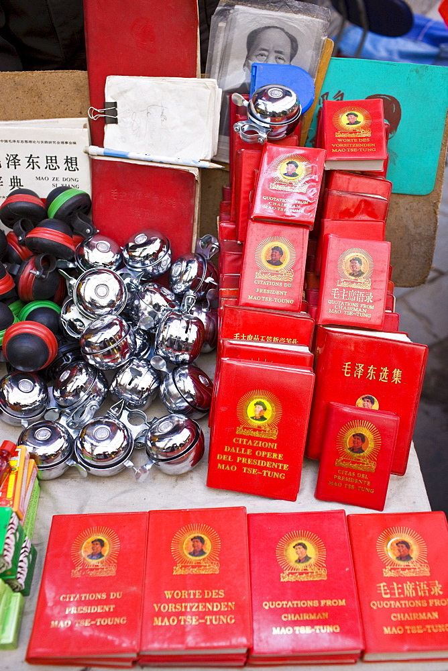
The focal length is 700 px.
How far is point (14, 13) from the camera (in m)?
0.82
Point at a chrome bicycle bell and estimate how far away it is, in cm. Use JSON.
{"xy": [172, 445], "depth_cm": 66.6}
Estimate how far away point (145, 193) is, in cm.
86.4
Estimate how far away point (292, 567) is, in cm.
59.3
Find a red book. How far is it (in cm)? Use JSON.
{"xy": [90, 589], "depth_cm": 58.3}
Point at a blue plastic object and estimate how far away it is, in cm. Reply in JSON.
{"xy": [284, 79], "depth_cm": 78.7}
